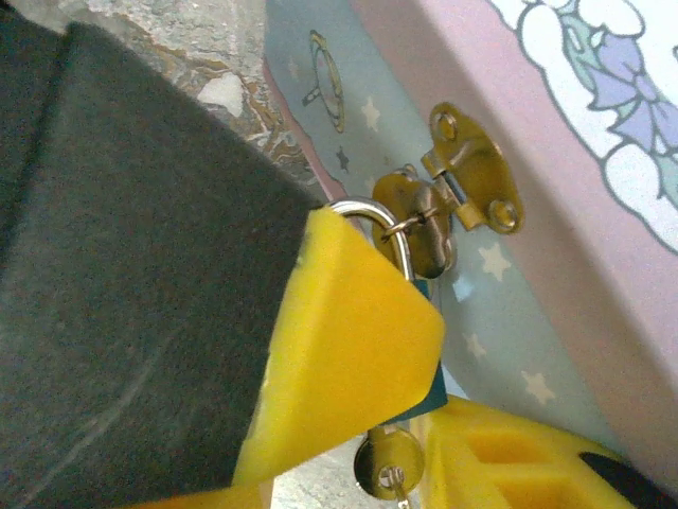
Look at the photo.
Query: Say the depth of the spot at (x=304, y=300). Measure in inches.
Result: Approximately 1.9 inches.
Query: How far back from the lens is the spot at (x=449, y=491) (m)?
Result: Approximately 0.064 metres.
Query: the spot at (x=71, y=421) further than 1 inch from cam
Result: Yes.
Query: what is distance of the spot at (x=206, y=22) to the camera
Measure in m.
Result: Approximately 0.186 metres.
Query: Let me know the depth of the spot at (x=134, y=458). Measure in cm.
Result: Approximately 4.4 centimetres.
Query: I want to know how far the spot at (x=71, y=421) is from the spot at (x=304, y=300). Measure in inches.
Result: Approximately 1.1 inches.
